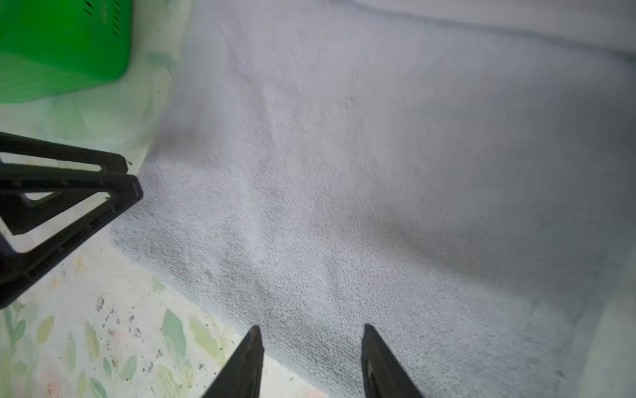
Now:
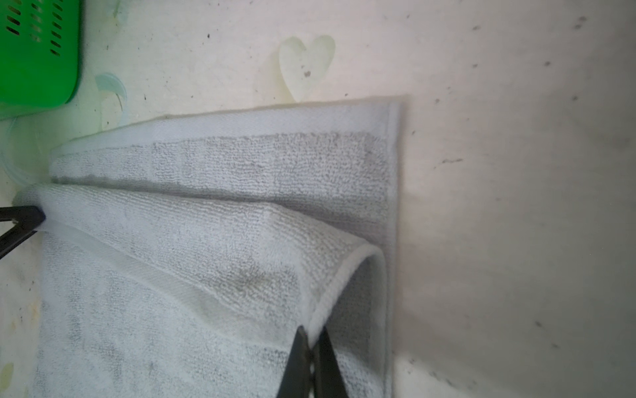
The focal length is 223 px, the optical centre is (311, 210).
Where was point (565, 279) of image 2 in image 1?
[504, 159]
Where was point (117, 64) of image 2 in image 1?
[168, 44]
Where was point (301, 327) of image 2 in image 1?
moved
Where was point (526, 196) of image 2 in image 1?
[480, 112]
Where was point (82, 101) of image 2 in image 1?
[133, 76]
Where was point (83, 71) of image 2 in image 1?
[133, 51]
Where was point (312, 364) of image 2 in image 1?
on the gripper
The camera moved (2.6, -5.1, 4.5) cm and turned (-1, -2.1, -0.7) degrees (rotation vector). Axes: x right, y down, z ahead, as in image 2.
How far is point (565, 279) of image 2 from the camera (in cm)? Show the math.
Same point in image 1: (504, 159)
Lens distortion: small
With the camera's turn undone = (504, 159) rotated by (1, 2.1, 0.7) degrees = (520, 156)
Disparity in y = 156 - 279 = -123 px
Pixels from centre = 156 - 210 = -54 px
Depth = (focal length × move down - pixels from centre × move ahead) / disparity = (223 × (-5.1) - (-54) × 4.5) / (-123) = (-1137.3 - (-243)) / (-123) = -894.3 / (-123) = 7.3 cm
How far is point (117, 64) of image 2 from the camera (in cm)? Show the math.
Same point in image 1: (168, 44)
Lens distortion: small, but non-square pixels can throw off triangulation
Estimated depth ≈ 18.7 cm
